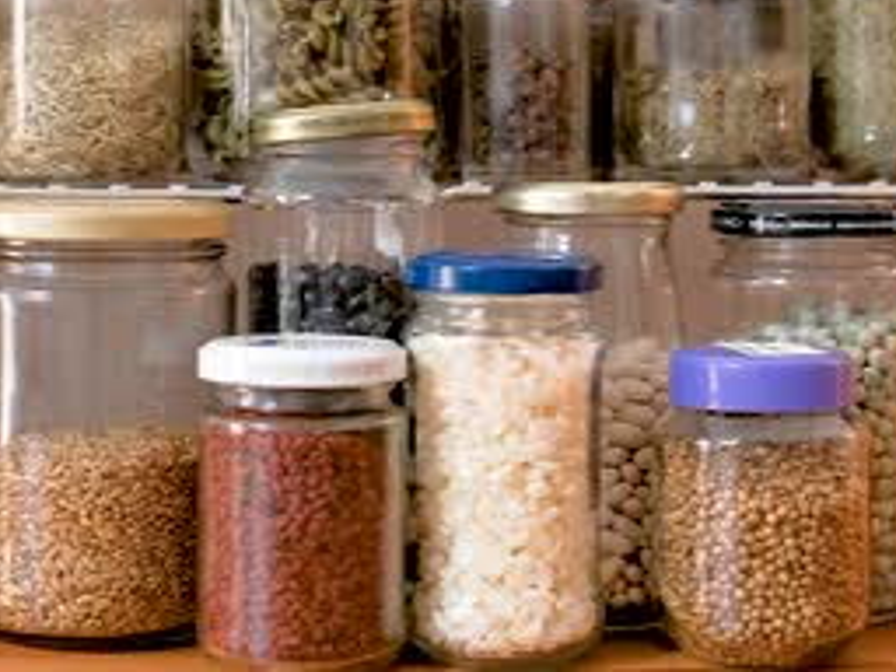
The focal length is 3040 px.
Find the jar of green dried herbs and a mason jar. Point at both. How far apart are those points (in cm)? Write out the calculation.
Jar of green dried herbs: at (894, 33), depth ≈ 108.6 cm
Mason jar: at (85, 414), depth ≈ 99.9 cm
Offset in the image plane ≈ 31.3 cm
Depth offset = 108.6 - 99.9 = 8.7 cm
Total distance = sqrt(offset in the image plane^2 + depth offset^2) = sqrt(31.3^2 + 8.7^2) = 32.5 cm
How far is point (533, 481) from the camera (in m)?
0.963
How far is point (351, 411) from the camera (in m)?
0.952
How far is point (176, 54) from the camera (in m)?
1.036
